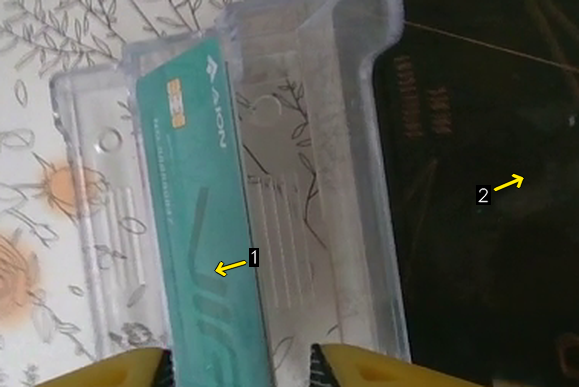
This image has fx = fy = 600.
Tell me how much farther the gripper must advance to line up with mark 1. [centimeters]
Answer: 3.6 centimeters
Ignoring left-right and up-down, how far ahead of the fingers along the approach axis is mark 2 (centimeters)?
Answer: 0.9 centimeters
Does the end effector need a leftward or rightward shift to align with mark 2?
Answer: right
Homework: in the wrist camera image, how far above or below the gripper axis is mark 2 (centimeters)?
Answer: up: 3.0 centimeters
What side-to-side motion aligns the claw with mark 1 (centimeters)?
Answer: left: 0.5 centimeters
